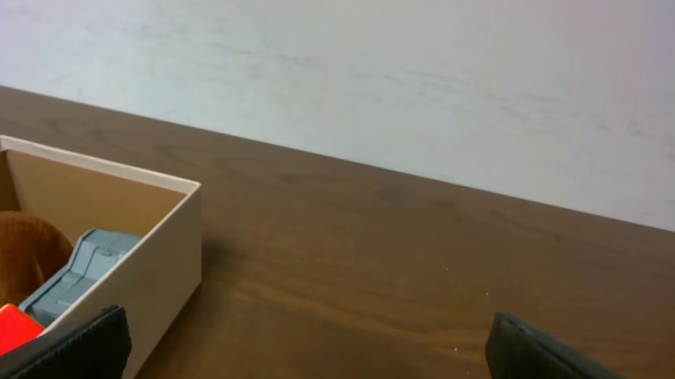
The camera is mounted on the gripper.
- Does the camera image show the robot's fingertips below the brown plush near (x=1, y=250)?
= yes
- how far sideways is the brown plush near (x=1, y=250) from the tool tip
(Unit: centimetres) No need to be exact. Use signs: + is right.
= -18
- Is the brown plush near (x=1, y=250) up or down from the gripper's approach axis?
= down
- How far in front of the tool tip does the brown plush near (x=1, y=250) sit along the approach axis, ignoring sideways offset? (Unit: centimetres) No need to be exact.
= 12
